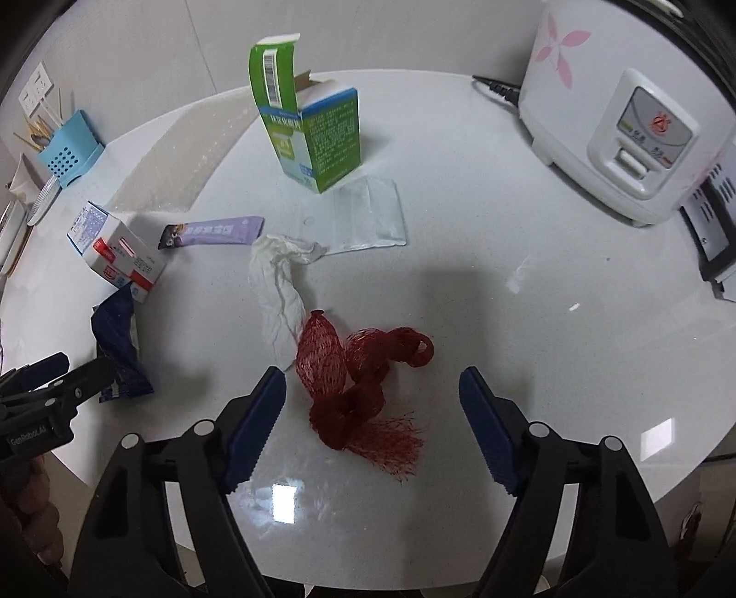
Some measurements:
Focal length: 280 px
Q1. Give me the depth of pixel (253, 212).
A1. 20.4 cm.

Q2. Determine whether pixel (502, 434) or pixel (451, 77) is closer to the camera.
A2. Pixel (502, 434).

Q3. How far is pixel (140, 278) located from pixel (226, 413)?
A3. 17.0 cm.

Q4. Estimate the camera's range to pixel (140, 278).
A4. 16.4 cm.

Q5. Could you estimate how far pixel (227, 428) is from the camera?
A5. 7.0 cm.

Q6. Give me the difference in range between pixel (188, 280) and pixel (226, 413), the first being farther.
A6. 10.5 cm.

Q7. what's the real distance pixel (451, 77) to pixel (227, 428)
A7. 45.5 cm.

